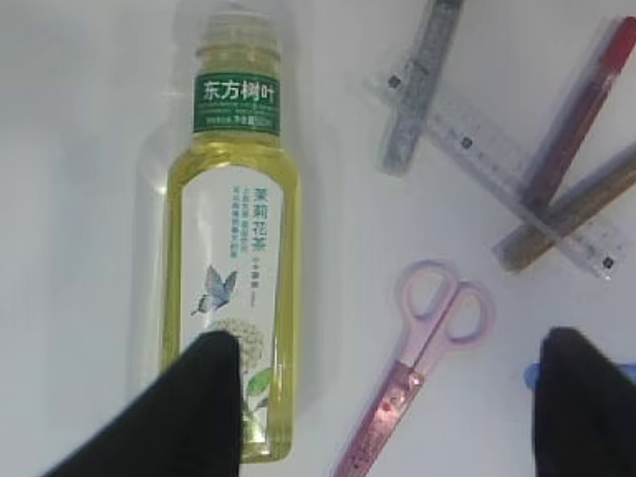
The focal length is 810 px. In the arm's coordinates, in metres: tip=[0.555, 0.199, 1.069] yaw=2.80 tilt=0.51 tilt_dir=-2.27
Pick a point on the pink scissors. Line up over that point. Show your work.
Pink scissors: pixel (434, 330)
Going straight down, the gripper lands at: (277, 309)
Offset right in the image ~ 0.087 m
Offset up in the image ~ -0.015 m
Image right, in the arm's axes = (cos(yaw), sin(yaw)) = (cos(2.80), sin(2.80)) = (-0.942, 0.335)
Image up, in the arm's axes = (-sin(yaw), cos(yaw)) = (-0.335, -0.942)
Move = offset right * image right + offset up * image up = 0.087 * (-0.942, 0.335) + (-0.015) * (-0.335, -0.942) = (-0.077, 0.043) m
Goal = tip + move = (0.555, 0.199) + (-0.077, 0.043) = (0.478, 0.242) m
Length of the move = sqrt((-0.077)**2 + 0.043**2) = 0.088 m
Lined up already (within 0.02 m)? 0.088 >= 0.02, so no
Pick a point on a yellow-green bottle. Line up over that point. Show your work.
Yellow-green bottle: pixel (232, 183)
Going straight down, the gripper lands at: (277, 309)
Offset right in the image ~ -0.021 m
Offset up in the image ~ 0.055 m
Image right, in the arm's axes = (cos(yaw), sin(yaw)) = (cos(2.80), sin(2.80)) = (-0.942, 0.335)
Image up, in the arm's axes = (-sin(yaw), cos(yaw)) = (-0.335, -0.942)
Move = offset right * image right + offset up * image up = -0.021 * (-0.942, 0.335) + 0.055 * (-0.335, -0.942) = (0.001, -0.059) m
Goal = tip + move = (0.555, 0.199) + (0.001, -0.059) = (0.556, 0.140) m
Length of the move = sqrt(0.001**2 + (-0.059)**2) = 0.059 m
Lined up already (within 0.02 m)? 0.059 >= 0.02, so no
